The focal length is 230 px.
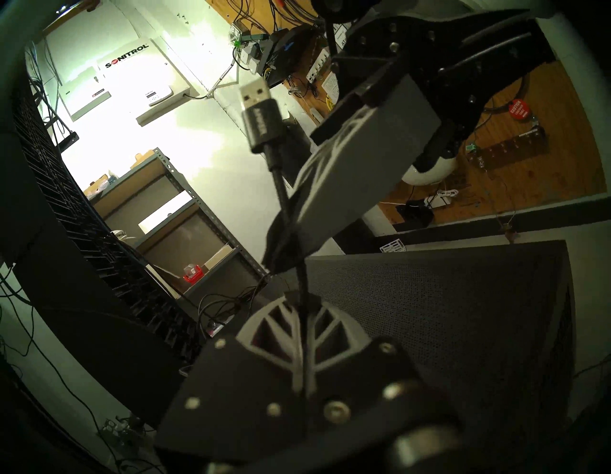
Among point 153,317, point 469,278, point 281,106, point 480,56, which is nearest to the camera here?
point 480,56

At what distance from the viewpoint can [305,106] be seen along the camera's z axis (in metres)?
1.406

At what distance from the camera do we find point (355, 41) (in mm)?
100

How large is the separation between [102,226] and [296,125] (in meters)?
1.431

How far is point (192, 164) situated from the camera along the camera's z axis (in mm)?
1634

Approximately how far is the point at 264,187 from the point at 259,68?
86.2 cm

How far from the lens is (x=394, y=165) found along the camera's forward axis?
7.7 centimetres

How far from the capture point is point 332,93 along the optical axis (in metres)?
1.153

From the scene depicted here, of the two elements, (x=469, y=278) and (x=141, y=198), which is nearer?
(x=469, y=278)

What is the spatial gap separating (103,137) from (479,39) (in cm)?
207.2

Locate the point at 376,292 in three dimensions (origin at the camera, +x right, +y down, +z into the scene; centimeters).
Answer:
(9.3, 7.4, 29.3)

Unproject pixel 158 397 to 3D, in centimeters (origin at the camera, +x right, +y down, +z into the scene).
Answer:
(-25.2, 28.2, 34.3)

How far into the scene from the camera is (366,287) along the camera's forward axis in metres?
0.319

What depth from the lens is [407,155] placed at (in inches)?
3.06

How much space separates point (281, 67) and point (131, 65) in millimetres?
1334

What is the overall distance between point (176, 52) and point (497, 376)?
2.433 metres

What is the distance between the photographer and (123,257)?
1.710 feet

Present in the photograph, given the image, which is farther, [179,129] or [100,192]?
[179,129]

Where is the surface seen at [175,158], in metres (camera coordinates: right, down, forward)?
(-0.931, -0.549, 1.588)

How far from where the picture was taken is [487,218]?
106.2 centimetres

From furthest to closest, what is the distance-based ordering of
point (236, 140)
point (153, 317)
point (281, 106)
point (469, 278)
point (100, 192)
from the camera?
point (236, 140), point (281, 106), point (100, 192), point (153, 317), point (469, 278)

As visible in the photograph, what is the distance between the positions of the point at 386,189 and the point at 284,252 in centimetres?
4.1

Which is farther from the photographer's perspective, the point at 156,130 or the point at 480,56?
the point at 156,130
